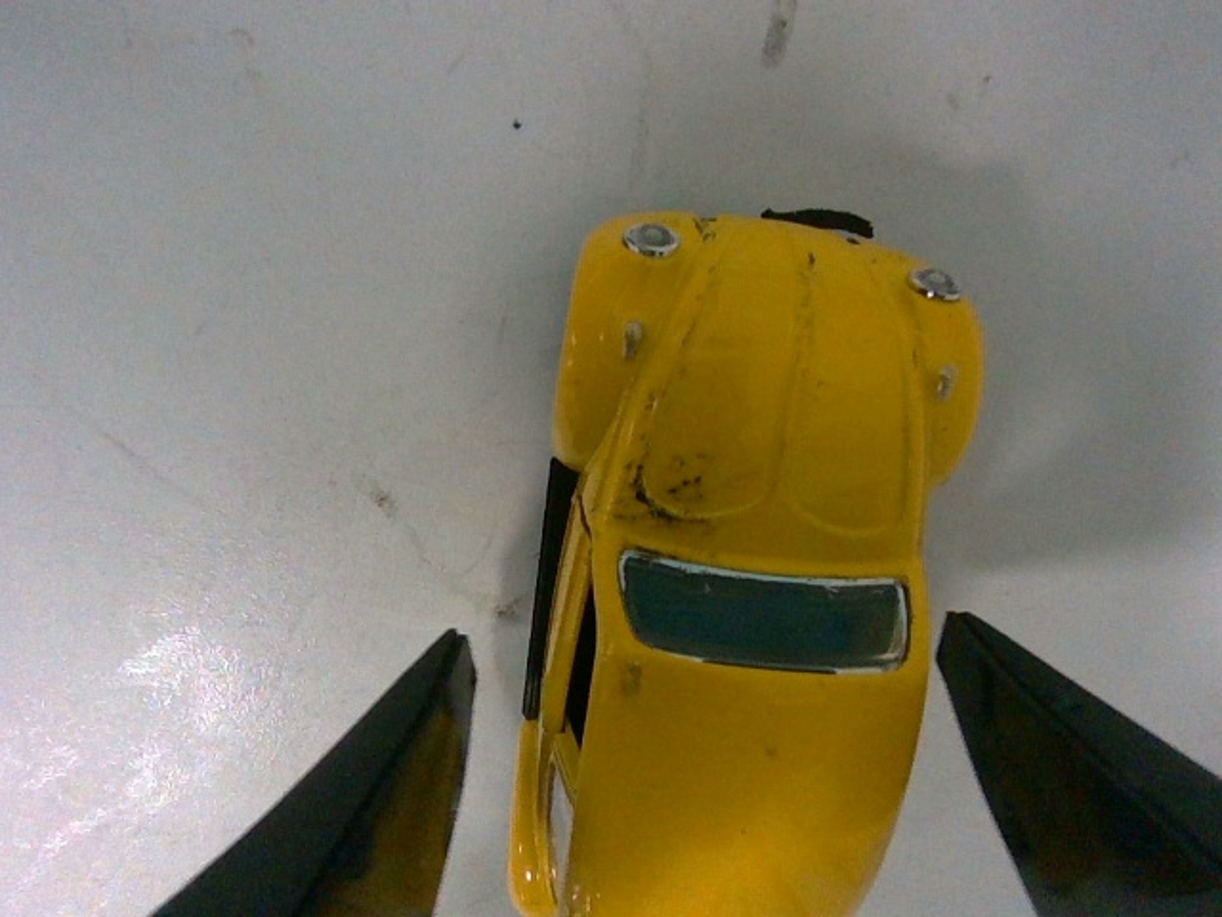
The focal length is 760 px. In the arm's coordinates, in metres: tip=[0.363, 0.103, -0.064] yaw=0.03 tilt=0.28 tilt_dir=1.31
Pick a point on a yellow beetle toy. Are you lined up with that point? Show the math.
Yellow beetle toy: at (757, 575)
Where the gripper would land: (671, 638)
Error right in the image ≈ 0.005 m
Error up in the image ≈ 0.016 m
Image right, in the arm's axes = (cos(yaw), sin(yaw)) = (cos(0.03), sin(0.03)) = (1.000, 0.030)
Image up, in the arm's axes = (-sin(yaw), cos(yaw)) = (-0.030, 1.000)
Move = error right · image right + error up · image up = 0.005 · (1.000, 0.030) + 0.016 · (-0.030, 1.000) = (0.005, 0.016) m
Target = tip + move = (0.363, 0.103) + (0.005, 0.016) = (0.368, 0.119) m
Length of the move = √(0.005² + 0.016²) = 0.017 m
Lined up (within 0.02 m)? 0.017 < 0.02, so yes
